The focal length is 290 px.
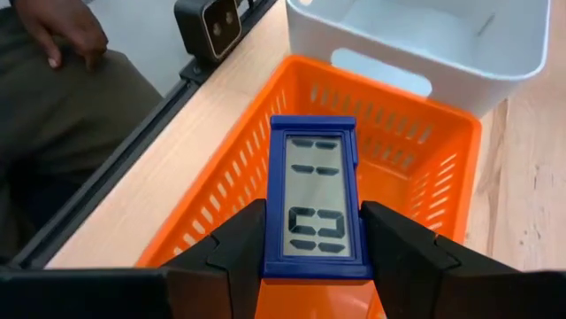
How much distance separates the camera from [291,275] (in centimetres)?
8.5

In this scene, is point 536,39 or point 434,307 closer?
point 434,307

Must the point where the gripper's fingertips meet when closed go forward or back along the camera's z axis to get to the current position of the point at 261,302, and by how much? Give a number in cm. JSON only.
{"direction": "forward", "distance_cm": 4.5}

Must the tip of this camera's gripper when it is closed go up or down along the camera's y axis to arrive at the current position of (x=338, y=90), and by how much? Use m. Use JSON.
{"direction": "up", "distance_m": 0.059}

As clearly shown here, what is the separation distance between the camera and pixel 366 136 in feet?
0.598

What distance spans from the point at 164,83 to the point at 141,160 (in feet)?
4.416

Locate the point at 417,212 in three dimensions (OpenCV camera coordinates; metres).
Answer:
(0.075, 0.030, 0.161)

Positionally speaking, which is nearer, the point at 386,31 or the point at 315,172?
the point at 315,172

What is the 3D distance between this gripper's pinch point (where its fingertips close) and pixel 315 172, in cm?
1.5

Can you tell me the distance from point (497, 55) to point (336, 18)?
0.130 metres

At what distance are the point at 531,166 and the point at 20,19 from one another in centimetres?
64.4

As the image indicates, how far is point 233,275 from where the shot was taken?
6.1cm

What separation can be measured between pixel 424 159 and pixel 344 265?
0.369 feet

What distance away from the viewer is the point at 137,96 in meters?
0.532

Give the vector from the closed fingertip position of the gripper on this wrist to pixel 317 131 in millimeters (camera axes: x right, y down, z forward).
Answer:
(2, -29, 2)

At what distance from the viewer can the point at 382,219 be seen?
85mm

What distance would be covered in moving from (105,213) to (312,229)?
0.482 ft

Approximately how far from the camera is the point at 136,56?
4.921 feet

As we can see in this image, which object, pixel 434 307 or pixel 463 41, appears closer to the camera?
pixel 434 307

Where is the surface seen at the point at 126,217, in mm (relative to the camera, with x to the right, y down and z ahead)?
(-98, 36, 176)

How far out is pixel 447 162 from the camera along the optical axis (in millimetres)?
152

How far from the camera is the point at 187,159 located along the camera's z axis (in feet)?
0.648

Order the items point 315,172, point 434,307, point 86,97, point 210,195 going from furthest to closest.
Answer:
point 86,97 > point 210,195 > point 315,172 > point 434,307

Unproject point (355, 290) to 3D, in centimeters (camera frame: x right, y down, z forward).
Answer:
(3.9, 7.2, 15.7)

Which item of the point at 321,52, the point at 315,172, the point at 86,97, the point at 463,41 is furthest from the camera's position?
the point at 86,97

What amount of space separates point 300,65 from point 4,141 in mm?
501

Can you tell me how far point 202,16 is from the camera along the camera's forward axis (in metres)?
0.203
